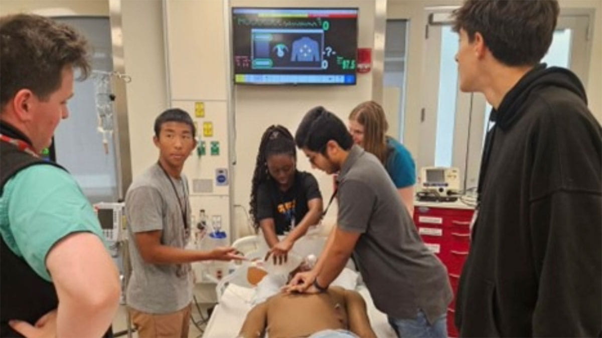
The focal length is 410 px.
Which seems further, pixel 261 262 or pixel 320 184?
pixel 320 184

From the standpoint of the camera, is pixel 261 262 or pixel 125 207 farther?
pixel 261 262

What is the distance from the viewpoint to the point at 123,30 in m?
2.94

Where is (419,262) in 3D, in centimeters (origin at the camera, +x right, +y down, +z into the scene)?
(47, 37, 161)

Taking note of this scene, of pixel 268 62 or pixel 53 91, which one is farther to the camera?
pixel 268 62

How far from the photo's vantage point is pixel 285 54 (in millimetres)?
2986

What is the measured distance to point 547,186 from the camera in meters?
0.86

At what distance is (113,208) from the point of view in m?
2.36

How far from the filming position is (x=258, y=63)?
2998 mm

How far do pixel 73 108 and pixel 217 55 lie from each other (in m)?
1.38

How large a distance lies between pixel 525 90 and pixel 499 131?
137 millimetres

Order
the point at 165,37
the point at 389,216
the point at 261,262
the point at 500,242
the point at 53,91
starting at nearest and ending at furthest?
1. the point at 53,91
2. the point at 500,242
3. the point at 389,216
4. the point at 261,262
5. the point at 165,37

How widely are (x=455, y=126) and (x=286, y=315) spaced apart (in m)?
2.32

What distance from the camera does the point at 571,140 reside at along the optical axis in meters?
0.85

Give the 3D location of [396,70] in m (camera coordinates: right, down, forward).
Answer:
(0.80, -0.83, 3.40)

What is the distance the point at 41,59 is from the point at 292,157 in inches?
67.2

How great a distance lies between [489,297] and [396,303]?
0.63 meters

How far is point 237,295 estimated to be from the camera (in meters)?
2.33

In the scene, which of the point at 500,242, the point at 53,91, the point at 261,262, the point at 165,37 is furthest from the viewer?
the point at 165,37

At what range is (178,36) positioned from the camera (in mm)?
2871

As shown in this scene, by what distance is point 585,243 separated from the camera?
85 centimetres

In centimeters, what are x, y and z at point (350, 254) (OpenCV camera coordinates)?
(20, 34, 162)

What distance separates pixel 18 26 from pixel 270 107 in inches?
94.3
